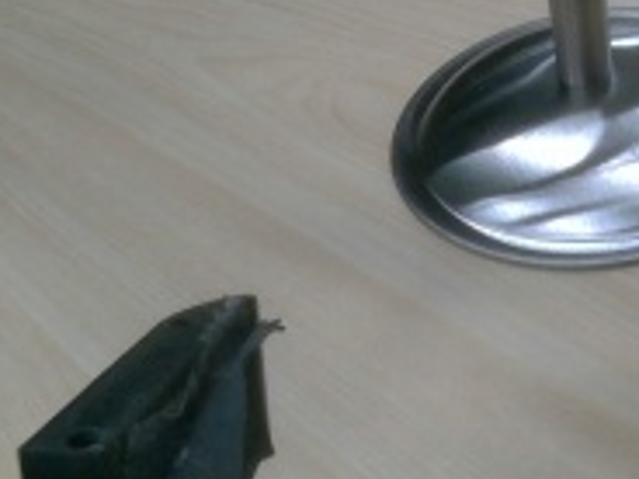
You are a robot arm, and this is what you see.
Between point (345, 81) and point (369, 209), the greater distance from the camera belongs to point (345, 81).
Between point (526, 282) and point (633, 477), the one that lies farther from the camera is point (526, 282).
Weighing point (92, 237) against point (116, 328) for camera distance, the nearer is point (116, 328).
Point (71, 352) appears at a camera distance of 26.5 centimetres.
